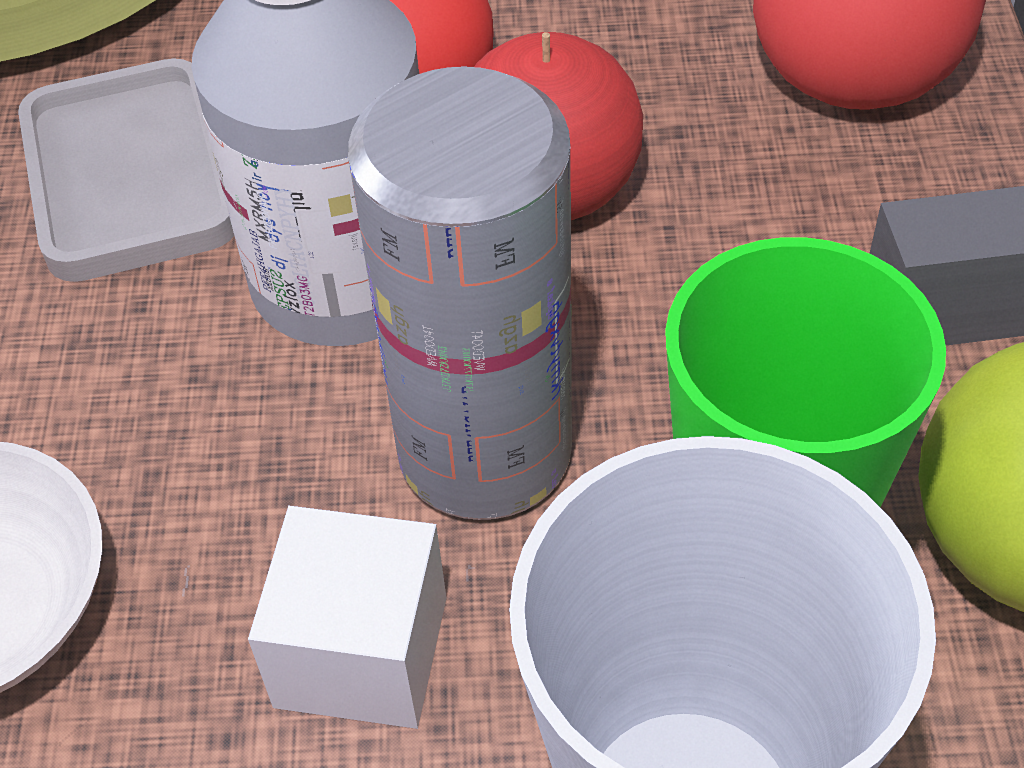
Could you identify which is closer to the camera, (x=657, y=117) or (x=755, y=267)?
(x=755, y=267)

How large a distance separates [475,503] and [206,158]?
0.605ft

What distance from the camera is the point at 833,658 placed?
0.351 metres

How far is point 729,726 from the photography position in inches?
15.89

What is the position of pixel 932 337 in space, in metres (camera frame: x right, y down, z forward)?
(0.098, -0.011, 0.354)

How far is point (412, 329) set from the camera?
38.2cm

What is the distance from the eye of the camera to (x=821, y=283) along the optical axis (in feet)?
1.248

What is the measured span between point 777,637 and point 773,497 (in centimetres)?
4.9

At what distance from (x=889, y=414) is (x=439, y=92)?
0.139 meters

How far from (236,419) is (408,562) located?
4.18 inches

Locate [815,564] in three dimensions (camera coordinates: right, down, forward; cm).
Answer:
(6.8, 4.1, 34.2)

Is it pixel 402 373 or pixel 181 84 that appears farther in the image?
pixel 181 84

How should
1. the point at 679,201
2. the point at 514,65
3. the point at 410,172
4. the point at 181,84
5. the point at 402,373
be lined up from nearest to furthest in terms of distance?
the point at 410,172 < the point at 402,373 < the point at 514,65 < the point at 679,201 < the point at 181,84

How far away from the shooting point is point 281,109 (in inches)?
16.36

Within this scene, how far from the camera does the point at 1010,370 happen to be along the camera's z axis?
0.396 metres

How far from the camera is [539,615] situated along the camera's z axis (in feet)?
1.064

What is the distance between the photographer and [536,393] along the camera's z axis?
40.6 centimetres
